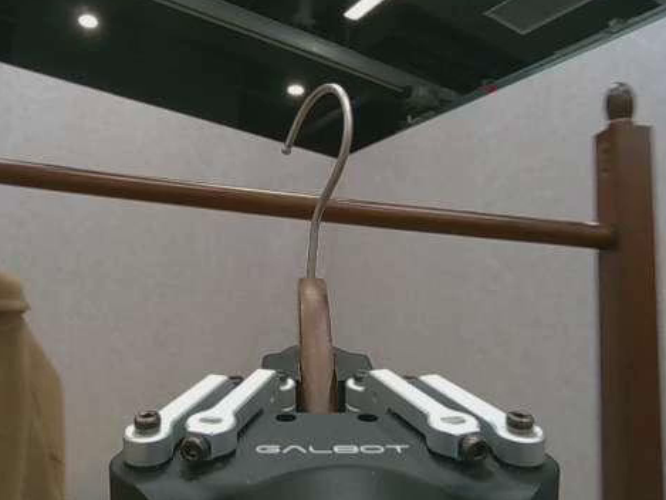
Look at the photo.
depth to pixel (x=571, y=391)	142.0 centimeters.
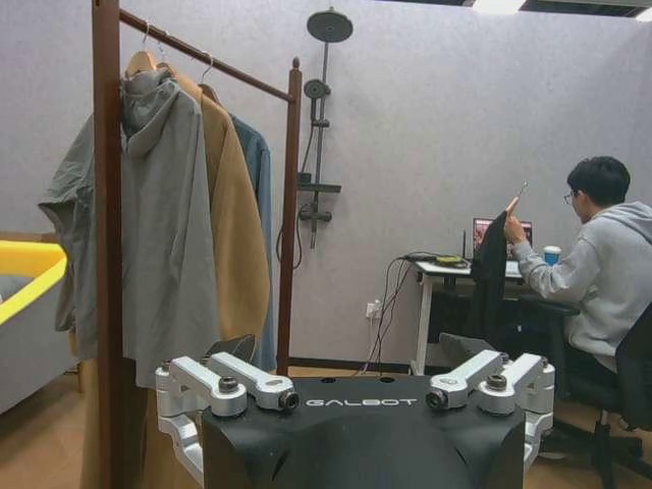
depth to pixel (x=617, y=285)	137.7 centimeters.
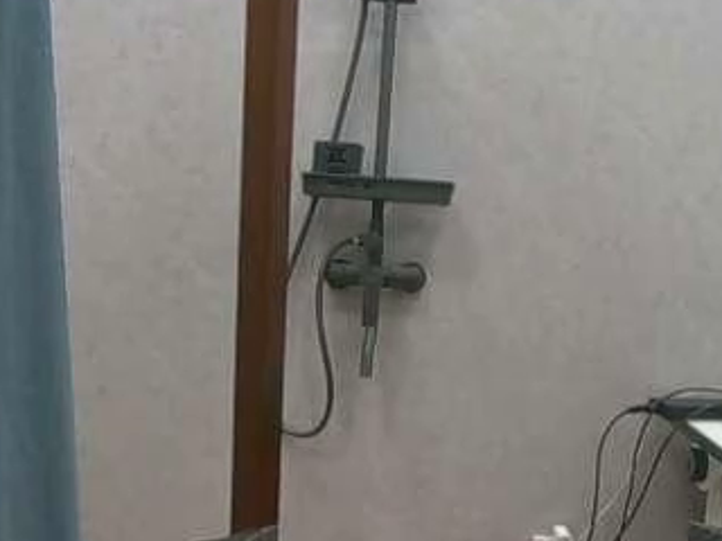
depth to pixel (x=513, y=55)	174.8 centimeters.
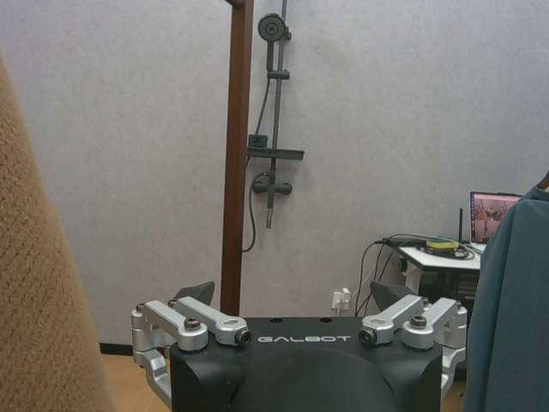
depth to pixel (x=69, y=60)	165.3 centimeters.
